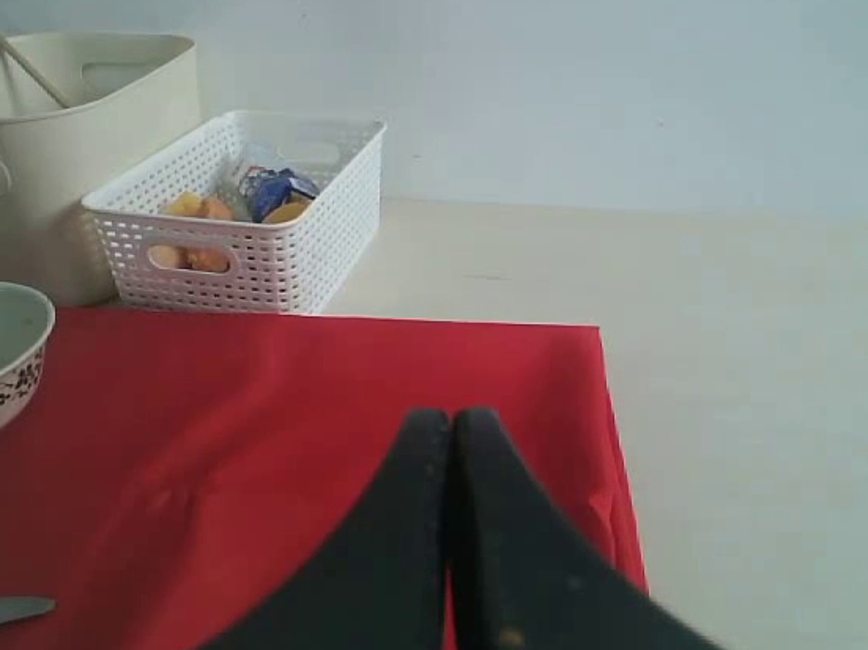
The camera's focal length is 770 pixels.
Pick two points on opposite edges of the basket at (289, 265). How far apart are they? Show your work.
Actual span ≈ 21.8 cm
Edges: (84, 203), (378, 219)
Span in the image = sqrt((378 - 84)^2 + (219 - 203)^2) = 294 px
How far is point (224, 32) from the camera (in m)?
0.665
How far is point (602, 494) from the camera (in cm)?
33.9
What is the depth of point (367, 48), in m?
0.650
